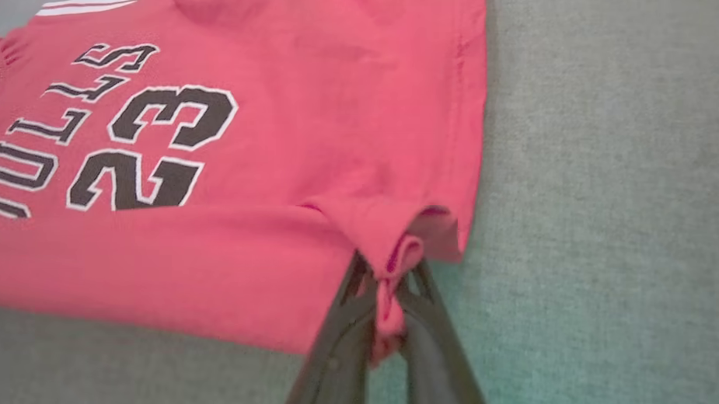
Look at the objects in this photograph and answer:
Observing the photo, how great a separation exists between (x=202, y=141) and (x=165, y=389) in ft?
0.392

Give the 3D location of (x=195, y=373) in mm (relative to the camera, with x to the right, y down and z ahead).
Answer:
(-67, 70, 156)

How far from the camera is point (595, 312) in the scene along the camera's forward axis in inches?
5.09

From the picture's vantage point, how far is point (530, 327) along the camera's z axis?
0.132 meters

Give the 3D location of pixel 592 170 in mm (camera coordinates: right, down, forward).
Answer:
(98, -13, 155)

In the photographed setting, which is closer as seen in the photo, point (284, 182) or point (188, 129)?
point (284, 182)

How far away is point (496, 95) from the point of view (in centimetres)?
18.6

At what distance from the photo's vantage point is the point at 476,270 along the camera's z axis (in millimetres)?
146

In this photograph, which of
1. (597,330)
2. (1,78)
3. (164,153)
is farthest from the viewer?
(1,78)

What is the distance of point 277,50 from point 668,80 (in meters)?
0.199

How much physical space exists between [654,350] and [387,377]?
92mm

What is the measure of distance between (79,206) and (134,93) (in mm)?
77

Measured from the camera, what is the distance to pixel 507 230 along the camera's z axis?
0.494 ft

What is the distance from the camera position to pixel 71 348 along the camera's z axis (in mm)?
177

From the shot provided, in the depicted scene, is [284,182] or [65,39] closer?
[284,182]

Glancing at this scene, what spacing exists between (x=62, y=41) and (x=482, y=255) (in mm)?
348

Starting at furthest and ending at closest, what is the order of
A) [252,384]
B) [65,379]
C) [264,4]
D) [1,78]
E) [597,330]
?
[1,78] > [264,4] > [65,379] > [252,384] > [597,330]

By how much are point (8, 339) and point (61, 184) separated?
0.082m

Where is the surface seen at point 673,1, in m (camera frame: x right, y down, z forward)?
(0.174, -0.112, 0.200)

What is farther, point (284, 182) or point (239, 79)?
point (239, 79)

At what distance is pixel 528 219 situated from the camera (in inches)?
5.94

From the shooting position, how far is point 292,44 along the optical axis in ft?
0.725

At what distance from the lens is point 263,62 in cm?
22.5
